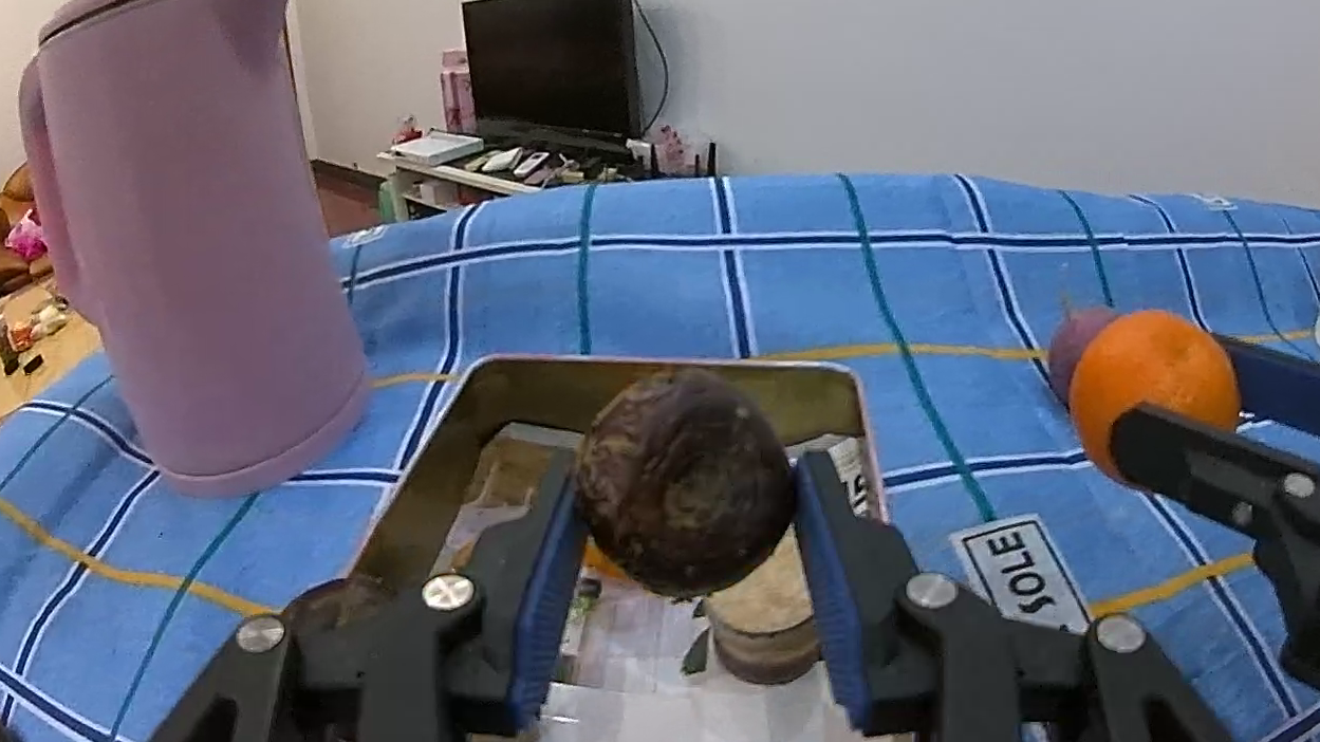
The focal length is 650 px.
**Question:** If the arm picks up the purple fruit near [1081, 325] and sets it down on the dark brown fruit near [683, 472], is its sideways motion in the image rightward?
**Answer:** no

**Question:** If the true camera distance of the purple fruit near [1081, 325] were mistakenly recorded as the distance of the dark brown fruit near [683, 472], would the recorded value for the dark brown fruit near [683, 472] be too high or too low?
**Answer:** too high

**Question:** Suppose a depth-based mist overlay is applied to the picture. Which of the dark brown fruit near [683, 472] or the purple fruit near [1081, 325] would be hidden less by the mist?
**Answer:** the dark brown fruit

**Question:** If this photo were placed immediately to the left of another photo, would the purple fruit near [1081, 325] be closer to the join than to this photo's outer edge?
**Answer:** yes

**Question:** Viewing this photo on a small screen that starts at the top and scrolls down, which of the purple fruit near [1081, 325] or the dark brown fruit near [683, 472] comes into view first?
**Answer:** the purple fruit

